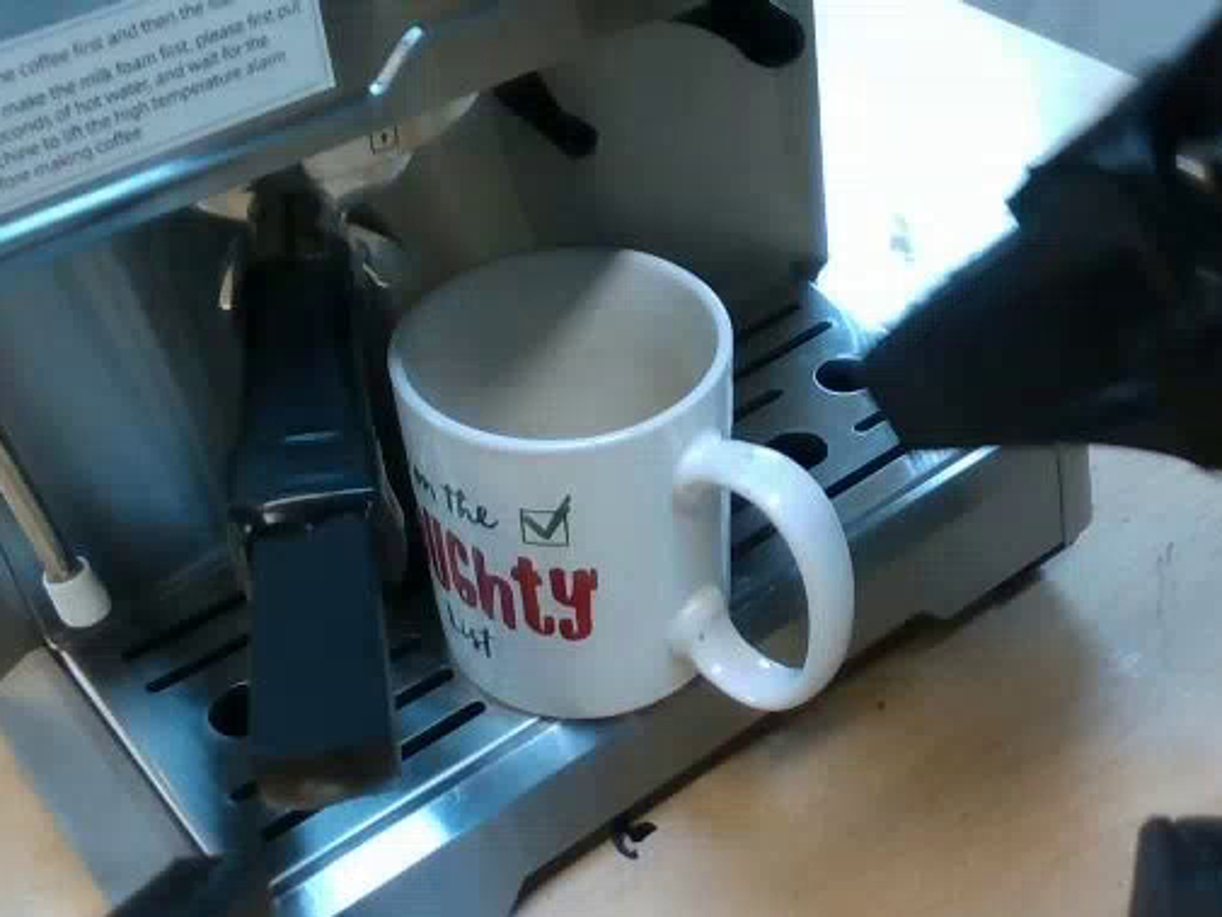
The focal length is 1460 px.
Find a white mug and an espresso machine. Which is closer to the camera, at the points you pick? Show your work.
White mug: at (562, 376), depth ≈ 38.7 cm
Espresso machine: at (61, 228), depth ≈ 22.9 cm
Depths: 22.9 < 38.7
Answer: espresso machine
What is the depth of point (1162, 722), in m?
0.45
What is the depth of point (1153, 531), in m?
0.51
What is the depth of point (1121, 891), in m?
0.41
